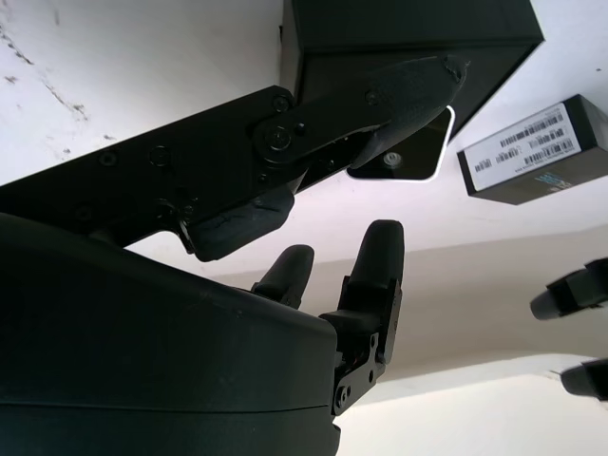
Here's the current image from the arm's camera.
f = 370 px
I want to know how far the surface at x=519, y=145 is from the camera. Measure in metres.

0.271

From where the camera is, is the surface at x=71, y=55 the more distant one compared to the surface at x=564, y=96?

No.

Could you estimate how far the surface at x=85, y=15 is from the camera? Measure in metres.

0.139

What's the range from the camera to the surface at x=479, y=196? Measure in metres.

0.305

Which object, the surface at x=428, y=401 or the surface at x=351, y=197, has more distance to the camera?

surface at x=428, y=401

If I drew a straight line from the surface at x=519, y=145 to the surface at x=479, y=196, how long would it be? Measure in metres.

0.050

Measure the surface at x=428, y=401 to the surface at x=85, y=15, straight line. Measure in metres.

0.923

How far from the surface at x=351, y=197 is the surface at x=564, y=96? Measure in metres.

0.195

